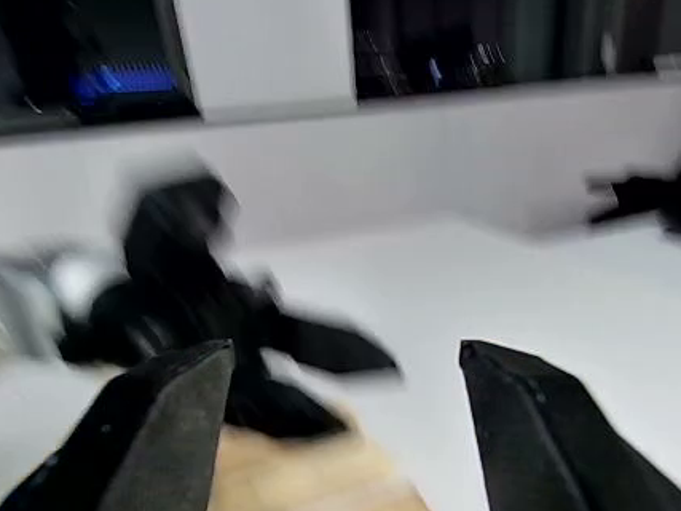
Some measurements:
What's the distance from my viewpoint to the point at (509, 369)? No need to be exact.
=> 3 inches from the camera.
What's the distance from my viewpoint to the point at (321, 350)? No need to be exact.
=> 8 inches from the camera.
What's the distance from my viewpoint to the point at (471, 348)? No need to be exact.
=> 4 inches from the camera.
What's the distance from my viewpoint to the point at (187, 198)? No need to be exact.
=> 9 inches from the camera.
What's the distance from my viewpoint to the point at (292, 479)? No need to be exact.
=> 12 inches from the camera.
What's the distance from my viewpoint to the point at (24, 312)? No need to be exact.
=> 10 inches from the camera.
